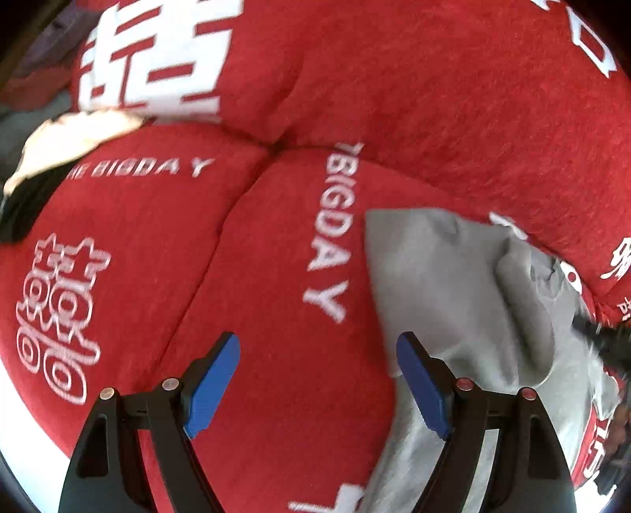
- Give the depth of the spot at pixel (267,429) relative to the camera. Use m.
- 0.139 meters.
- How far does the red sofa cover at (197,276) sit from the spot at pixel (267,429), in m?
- 0.142 meters.
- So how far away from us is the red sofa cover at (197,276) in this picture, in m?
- 0.201 meters.
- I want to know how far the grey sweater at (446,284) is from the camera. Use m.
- 0.181 meters.
